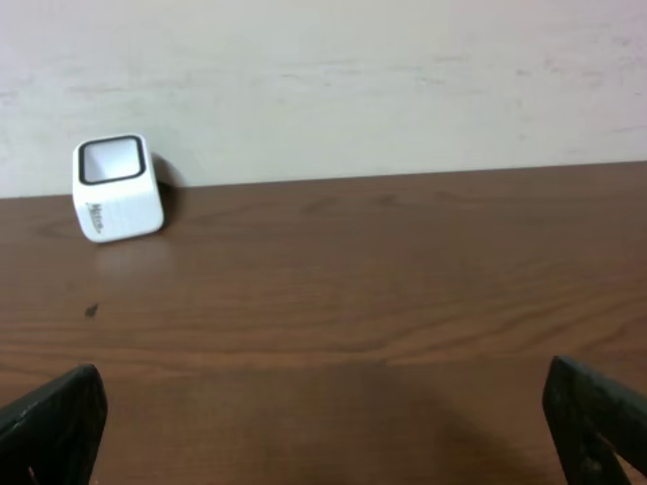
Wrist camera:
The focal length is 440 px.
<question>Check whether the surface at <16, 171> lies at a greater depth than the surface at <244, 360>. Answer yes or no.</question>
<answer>yes</answer>
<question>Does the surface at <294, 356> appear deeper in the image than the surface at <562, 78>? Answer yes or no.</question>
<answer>no</answer>
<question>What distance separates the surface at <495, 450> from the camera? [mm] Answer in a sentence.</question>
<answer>The depth is 261mm.</answer>
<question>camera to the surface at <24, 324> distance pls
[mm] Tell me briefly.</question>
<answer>376mm.</answer>
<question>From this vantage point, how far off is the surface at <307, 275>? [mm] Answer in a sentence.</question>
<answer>Its depth is about 420mm.</answer>
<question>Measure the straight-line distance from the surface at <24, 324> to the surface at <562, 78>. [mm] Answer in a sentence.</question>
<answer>I'd say 639mm.</answer>
